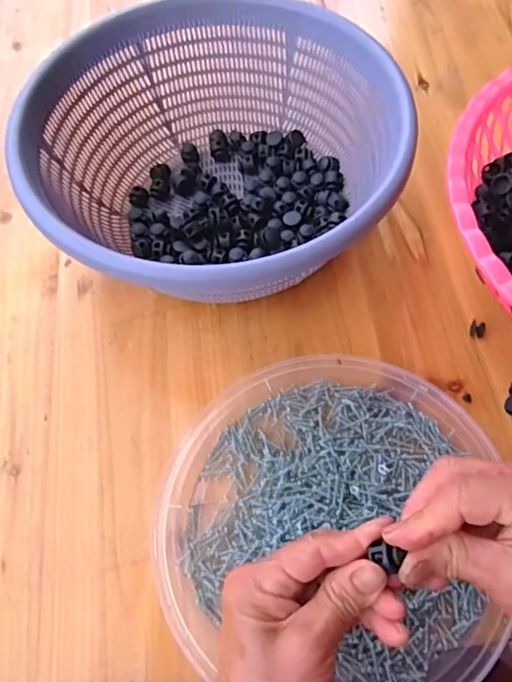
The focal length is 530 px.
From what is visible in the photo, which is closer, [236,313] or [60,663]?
[60,663]

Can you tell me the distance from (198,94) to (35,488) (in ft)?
1.22

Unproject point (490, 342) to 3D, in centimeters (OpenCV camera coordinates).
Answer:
(18.7, 0.2, 41.2)

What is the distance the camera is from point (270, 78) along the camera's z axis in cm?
49.5

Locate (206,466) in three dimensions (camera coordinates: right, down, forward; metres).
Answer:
(-0.035, 0.091, 0.380)

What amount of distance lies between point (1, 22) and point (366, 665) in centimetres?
74.6

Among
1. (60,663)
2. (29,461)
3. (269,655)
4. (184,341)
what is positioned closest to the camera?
(269,655)

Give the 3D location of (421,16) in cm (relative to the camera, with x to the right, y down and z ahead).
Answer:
(18.9, -36.9, 60.7)

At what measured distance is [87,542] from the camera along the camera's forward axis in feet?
1.20

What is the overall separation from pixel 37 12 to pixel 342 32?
0.42 meters

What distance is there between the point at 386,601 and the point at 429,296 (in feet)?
0.86

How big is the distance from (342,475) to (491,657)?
0.14 meters

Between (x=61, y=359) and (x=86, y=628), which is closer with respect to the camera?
(x=86, y=628)

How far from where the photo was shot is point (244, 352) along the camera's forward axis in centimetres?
42.8

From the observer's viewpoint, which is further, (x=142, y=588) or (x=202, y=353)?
(x=202, y=353)

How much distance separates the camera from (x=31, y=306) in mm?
459

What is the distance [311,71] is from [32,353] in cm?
33.8

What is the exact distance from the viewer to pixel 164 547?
1.148ft

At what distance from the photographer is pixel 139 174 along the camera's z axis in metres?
0.51

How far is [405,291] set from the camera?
0.44 meters

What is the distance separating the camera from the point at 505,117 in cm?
41.9

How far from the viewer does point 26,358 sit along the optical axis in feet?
1.43

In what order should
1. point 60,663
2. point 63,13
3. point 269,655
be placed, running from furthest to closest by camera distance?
point 63,13 > point 60,663 > point 269,655
